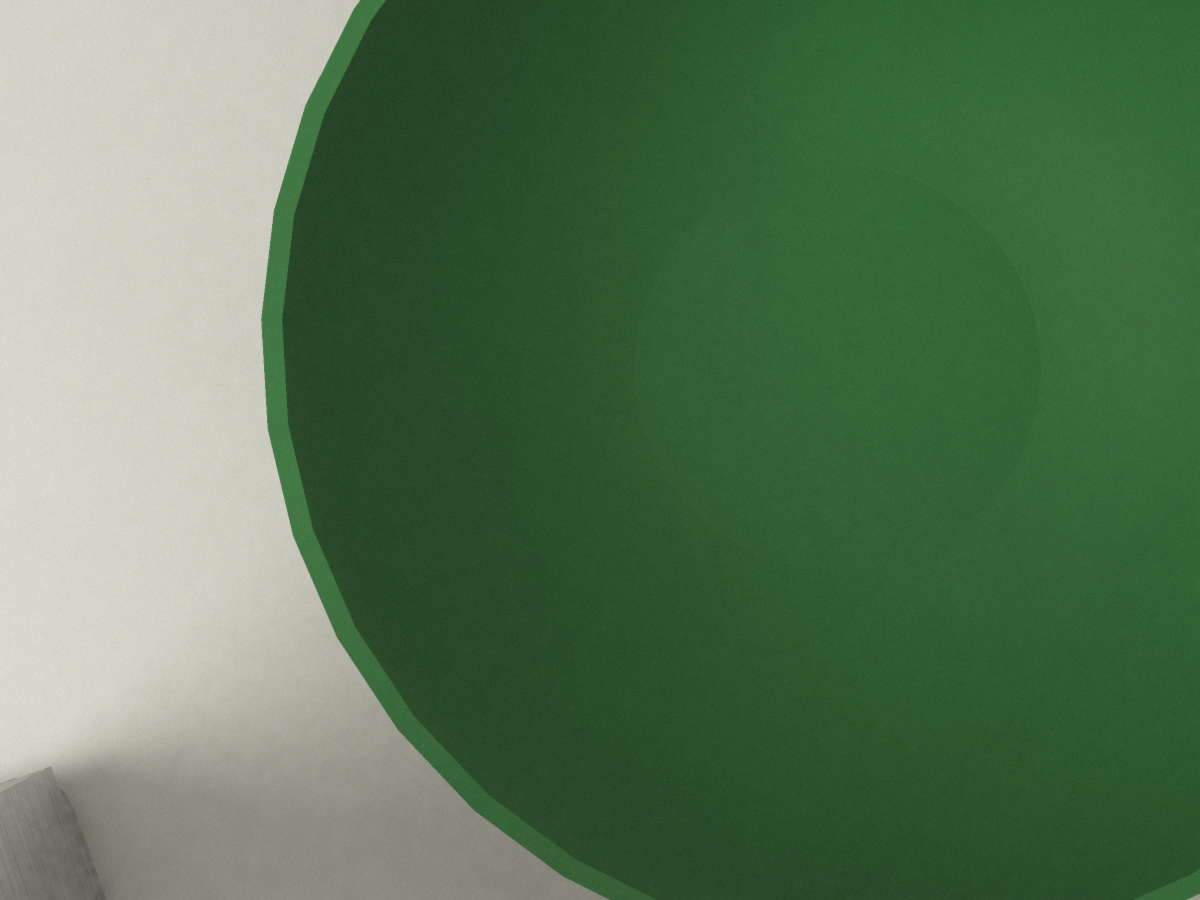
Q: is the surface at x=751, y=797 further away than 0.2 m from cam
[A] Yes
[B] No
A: A
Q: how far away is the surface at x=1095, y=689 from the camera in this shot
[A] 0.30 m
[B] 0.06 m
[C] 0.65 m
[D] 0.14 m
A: A
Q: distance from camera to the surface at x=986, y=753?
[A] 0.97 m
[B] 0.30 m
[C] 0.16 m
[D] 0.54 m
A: B
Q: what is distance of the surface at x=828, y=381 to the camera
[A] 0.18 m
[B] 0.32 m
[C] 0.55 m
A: B
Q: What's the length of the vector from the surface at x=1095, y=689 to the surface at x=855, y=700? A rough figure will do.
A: 0.04 m.
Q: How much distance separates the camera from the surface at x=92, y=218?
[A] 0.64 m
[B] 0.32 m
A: B
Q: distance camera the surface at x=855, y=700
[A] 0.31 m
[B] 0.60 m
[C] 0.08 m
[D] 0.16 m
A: A
